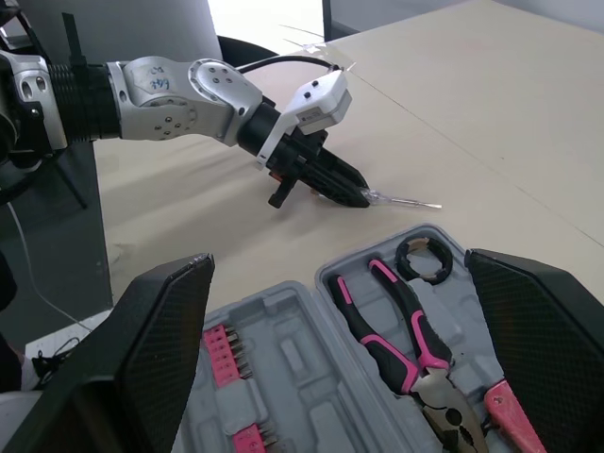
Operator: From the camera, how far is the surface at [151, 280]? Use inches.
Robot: around 2.9 in
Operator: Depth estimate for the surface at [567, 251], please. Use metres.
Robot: around 0.320 m
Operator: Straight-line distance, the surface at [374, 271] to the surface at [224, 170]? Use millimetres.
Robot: around 242 mm
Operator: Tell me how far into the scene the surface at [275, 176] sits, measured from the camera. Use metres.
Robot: around 0.347 m
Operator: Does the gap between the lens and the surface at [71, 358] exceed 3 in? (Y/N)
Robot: N
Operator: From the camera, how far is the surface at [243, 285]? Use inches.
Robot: around 12.8 in
